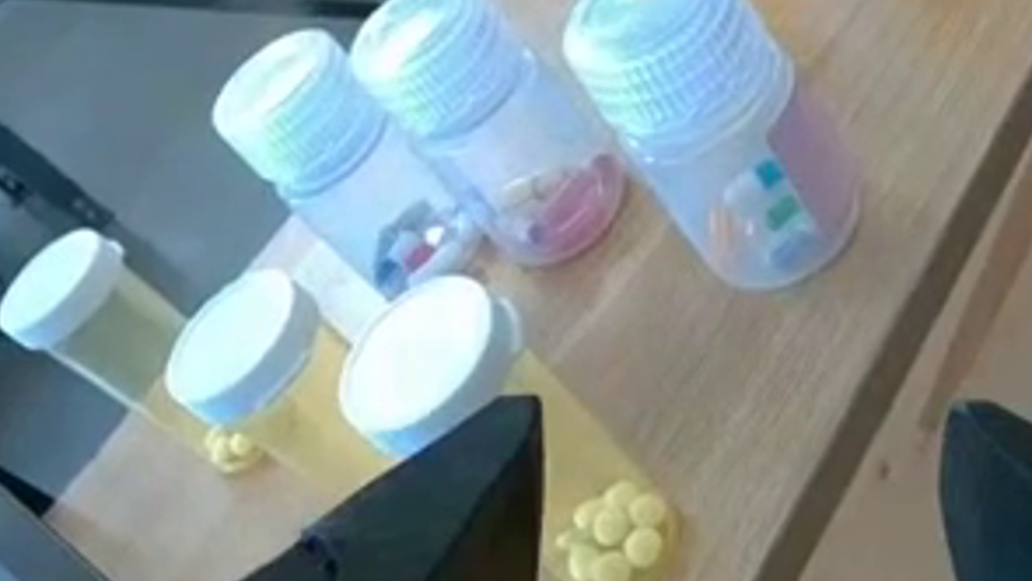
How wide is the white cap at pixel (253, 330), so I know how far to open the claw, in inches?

About 1.0in

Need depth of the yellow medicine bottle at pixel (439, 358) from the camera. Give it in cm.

About 15.4cm

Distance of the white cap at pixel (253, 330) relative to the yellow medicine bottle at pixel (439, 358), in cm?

About 4.4cm

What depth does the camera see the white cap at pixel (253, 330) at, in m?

About 0.181m

